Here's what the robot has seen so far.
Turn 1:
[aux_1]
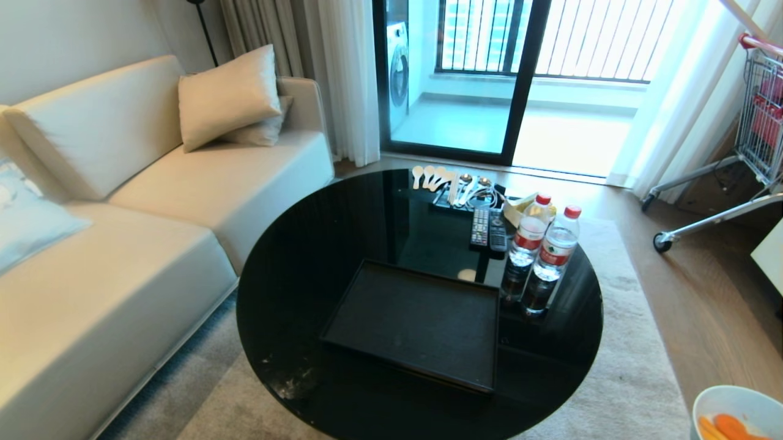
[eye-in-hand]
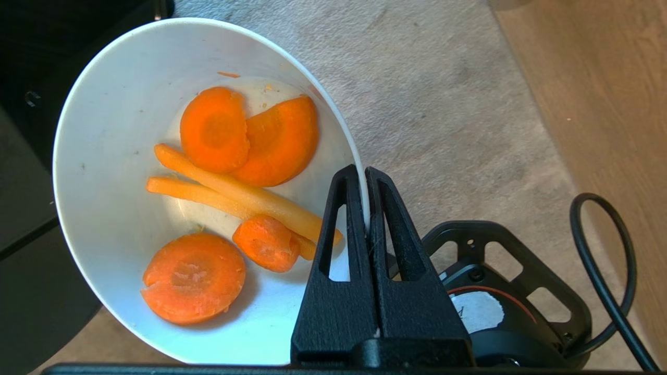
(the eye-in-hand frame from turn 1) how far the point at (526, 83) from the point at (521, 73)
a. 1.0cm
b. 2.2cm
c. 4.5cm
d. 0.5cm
b
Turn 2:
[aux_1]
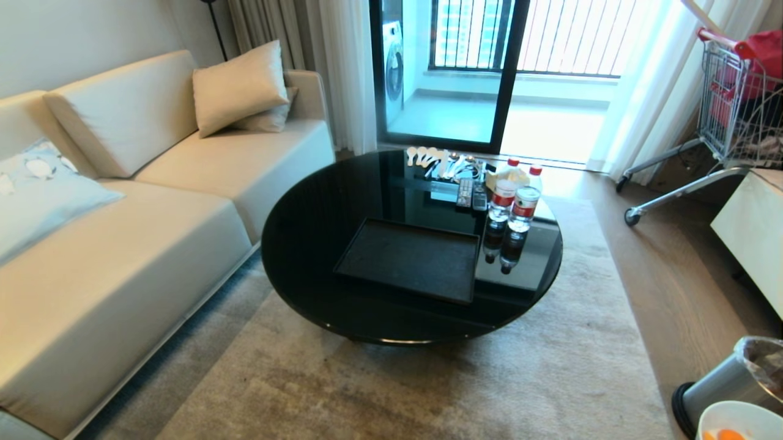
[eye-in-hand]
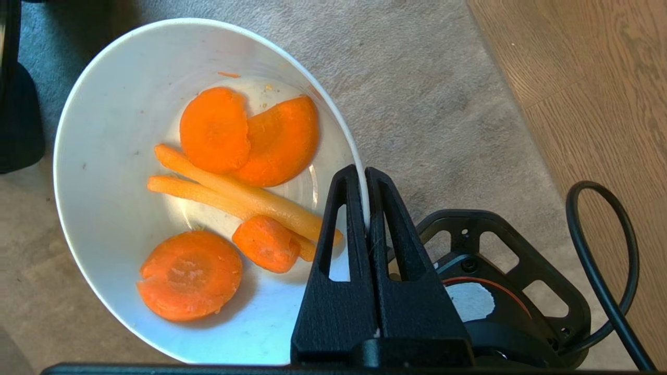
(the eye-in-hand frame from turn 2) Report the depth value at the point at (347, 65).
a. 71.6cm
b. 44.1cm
a
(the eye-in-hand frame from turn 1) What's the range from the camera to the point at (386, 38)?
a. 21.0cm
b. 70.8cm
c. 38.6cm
b
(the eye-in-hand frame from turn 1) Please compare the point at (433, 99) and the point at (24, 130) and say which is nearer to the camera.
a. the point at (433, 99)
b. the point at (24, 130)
b
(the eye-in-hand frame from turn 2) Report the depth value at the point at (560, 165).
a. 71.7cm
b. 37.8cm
a
